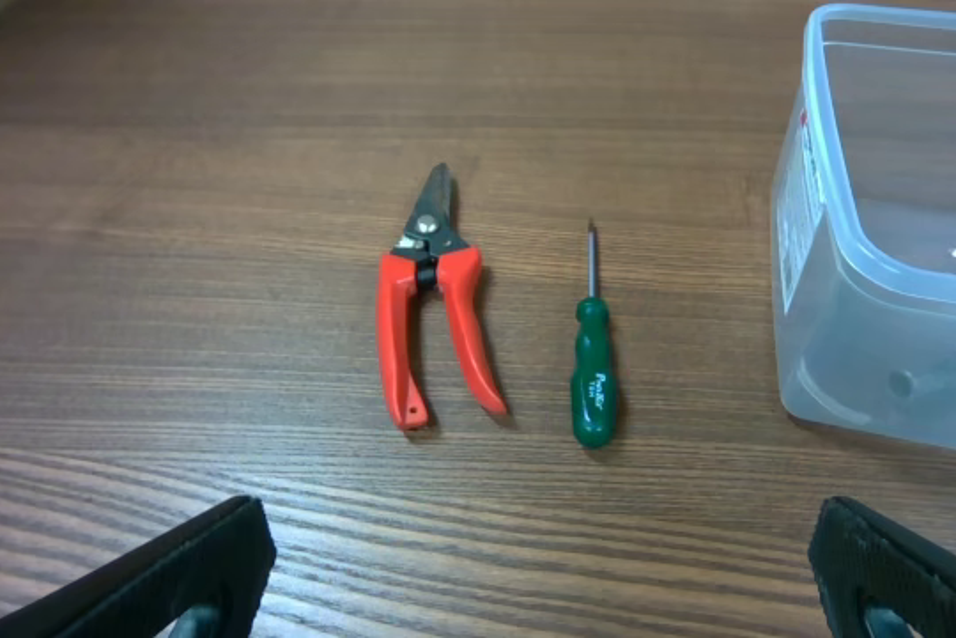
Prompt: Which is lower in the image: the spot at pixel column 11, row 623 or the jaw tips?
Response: The spot at pixel column 11, row 623

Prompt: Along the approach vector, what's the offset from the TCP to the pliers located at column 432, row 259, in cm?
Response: 20.0 centimetres

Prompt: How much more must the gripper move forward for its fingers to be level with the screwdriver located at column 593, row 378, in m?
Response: 0.130 metres

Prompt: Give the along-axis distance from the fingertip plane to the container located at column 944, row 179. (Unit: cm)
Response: 24.6 centimetres

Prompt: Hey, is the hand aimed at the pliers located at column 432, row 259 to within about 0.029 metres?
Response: No

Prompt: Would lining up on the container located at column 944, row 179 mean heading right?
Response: Yes

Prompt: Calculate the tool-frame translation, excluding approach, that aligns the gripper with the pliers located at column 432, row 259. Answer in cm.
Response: Left: 5.6 centimetres; down: 2.7 centimetres

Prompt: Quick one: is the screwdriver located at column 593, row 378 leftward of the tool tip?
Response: No

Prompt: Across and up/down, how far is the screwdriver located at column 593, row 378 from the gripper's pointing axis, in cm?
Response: Right: 2.0 centimetres; down: 5.2 centimetres

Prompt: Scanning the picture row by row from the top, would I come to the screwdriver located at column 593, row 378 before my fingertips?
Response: Yes

